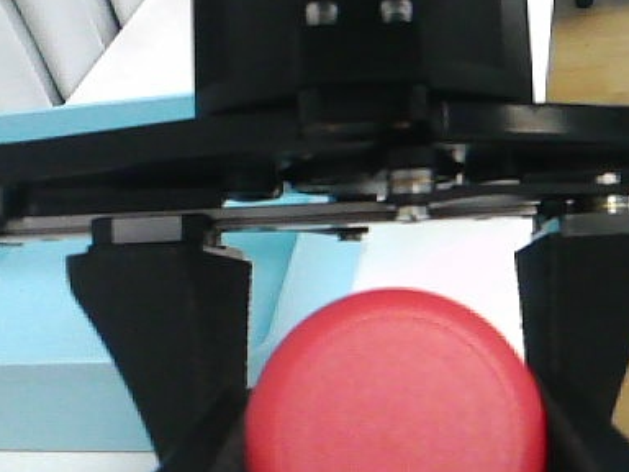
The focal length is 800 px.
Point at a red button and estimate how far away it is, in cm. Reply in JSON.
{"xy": [397, 413], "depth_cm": 10.1}
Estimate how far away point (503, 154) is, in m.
0.15
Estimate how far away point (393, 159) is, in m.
0.15
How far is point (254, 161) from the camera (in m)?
0.14
